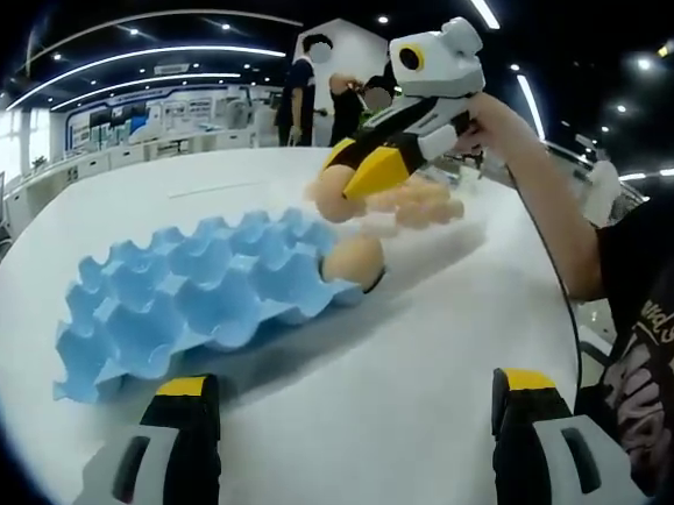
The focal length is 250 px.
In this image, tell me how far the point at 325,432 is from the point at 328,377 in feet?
0.116

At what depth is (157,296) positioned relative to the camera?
4.47 inches

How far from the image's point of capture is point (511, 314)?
0.192 meters

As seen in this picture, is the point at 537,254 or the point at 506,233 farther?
the point at 506,233

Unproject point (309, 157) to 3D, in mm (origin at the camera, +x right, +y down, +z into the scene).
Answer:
(-99, -328, 809)

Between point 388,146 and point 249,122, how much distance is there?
11.380 ft

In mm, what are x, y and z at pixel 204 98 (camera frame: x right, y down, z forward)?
(-3043, -3489, 4186)

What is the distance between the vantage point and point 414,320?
180 millimetres

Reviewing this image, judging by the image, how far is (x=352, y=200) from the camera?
7.02 inches

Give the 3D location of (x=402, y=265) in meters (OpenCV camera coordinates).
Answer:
(0.068, 0.014, 0.250)

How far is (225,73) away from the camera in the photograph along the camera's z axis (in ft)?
13.256

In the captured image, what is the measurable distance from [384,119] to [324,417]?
0.238 meters

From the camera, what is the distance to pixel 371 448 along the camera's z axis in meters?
0.093

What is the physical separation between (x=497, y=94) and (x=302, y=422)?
205.43 inches

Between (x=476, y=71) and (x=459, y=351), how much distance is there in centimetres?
23.5

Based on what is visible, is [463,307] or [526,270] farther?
[526,270]

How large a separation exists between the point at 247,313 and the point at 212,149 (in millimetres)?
2862

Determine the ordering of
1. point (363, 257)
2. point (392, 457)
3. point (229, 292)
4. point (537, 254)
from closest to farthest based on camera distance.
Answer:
point (392, 457), point (229, 292), point (363, 257), point (537, 254)

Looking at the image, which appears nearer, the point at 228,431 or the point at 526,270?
the point at 228,431

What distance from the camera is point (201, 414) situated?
0.063 m

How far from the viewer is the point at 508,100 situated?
310.4 centimetres

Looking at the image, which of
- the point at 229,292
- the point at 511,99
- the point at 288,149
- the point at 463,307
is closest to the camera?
the point at 229,292

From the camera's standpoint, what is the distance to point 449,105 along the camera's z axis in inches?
6.55
